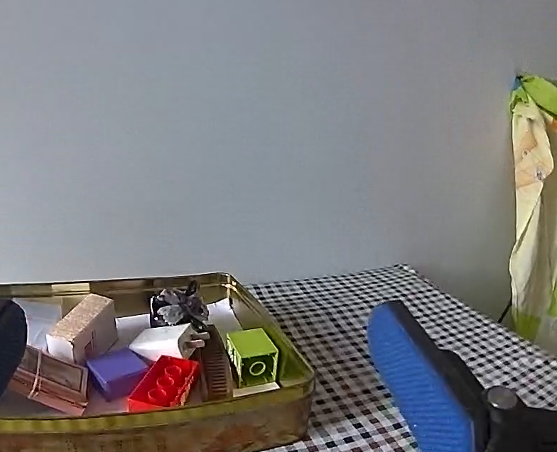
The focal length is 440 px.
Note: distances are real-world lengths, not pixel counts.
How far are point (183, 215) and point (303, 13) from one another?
0.272m

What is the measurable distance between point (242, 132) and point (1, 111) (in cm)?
26.4

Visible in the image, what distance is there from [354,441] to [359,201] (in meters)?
0.342

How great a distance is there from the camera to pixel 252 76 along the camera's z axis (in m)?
0.464

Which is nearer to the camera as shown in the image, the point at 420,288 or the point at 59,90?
the point at 59,90

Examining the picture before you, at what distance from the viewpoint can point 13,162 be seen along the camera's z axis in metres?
0.387

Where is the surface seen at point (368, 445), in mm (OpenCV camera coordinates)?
(69, 154, 276)

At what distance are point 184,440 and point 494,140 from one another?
640 mm

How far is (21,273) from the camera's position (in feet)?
1.383

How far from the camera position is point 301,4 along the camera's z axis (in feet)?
1.513

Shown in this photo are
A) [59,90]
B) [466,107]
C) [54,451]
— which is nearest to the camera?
[54,451]

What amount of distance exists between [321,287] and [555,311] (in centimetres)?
49.8

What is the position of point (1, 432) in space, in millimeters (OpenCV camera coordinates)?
(-145, 121, 188)

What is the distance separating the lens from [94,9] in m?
0.375

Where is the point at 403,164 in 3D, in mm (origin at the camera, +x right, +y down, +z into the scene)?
(174, -79, 582)

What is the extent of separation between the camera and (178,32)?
0.417m

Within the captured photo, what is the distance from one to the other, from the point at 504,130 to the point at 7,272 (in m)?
0.754

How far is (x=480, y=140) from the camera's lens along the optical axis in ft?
2.090

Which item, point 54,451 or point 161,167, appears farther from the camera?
point 161,167

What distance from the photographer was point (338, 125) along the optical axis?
52.4 centimetres

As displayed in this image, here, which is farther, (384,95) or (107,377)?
(384,95)

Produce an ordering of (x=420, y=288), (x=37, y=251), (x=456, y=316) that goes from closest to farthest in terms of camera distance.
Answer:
(x=37, y=251)
(x=456, y=316)
(x=420, y=288)

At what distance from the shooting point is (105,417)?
0.211 m
